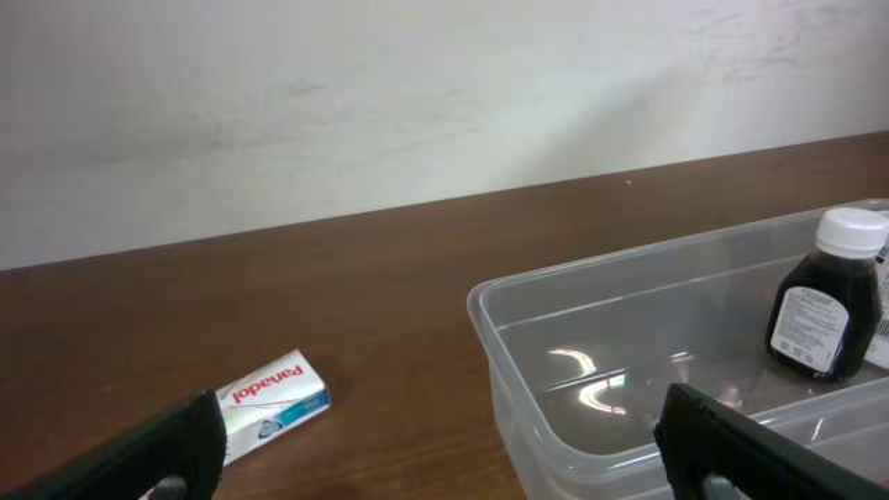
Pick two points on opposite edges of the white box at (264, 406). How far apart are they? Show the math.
Physical size ≈ 4.6 cm
Edge pixels: (247, 375), (280, 434)
Apparent size = √((280 - 247)² + (434 - 375)²) = 68 px
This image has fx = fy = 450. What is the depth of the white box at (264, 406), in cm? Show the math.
Distance from the camera = focal length · physical size / apparent size = 450 · 4.6 / 68 = 30.4 cm
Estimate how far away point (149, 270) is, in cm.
53.3
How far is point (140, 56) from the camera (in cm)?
48.9
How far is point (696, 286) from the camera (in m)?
0.30
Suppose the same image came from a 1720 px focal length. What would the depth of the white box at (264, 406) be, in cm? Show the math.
Distance from the camera = focal length · physical size / apparent size = 1720 · 4.6 / 68 = 116.4 cm
